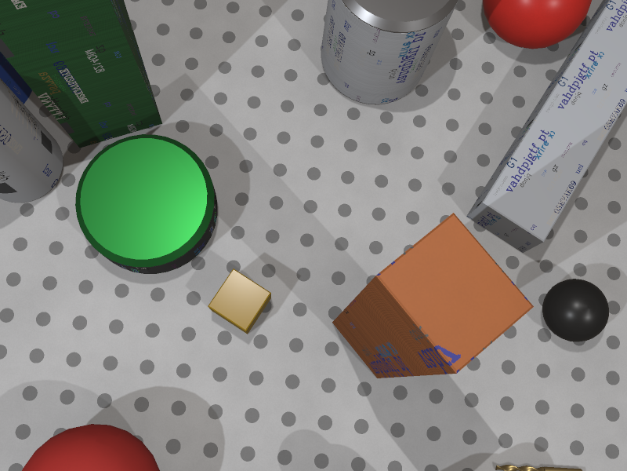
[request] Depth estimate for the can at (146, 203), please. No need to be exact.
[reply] 43 centimeters
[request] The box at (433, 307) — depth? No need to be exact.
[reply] 26 centimeters
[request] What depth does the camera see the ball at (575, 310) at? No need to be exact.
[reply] 43 centimeters
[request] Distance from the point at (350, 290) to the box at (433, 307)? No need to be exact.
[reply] 20 centimeters
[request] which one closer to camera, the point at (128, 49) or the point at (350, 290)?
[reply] The point at (128, 49)
